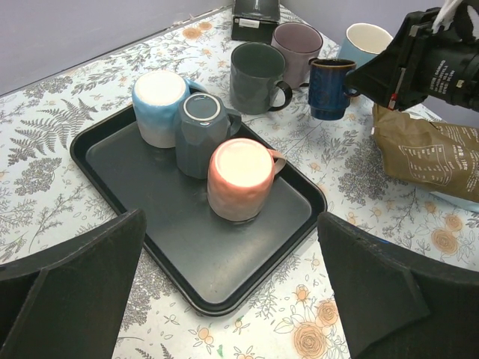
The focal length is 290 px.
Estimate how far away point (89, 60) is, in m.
0.575
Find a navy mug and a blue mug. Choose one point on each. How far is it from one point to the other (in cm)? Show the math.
Navy mug: pixel (328, 96), depth ≈ 42.3 cm
Blue mug: pixel (159, 91), depth ≈ 41.0 cm
Offset across the image ≈ 24.1 cm
Depth offset = 42.3 - 41.0 = 1.3 cm
Total distance = √(offset across the image² + depth offset²) = √(24.1² + 1.3²) = 24.1 cm
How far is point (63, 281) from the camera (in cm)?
7.9
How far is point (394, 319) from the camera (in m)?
0.079
